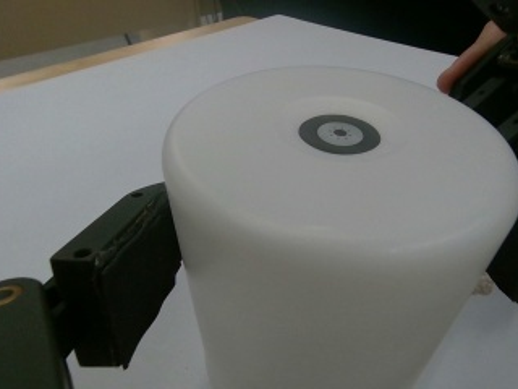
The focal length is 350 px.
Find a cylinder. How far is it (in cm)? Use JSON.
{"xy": [340, 235], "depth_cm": 5.5}
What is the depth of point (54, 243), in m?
0.210
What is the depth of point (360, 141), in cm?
7.4
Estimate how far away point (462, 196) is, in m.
0.062
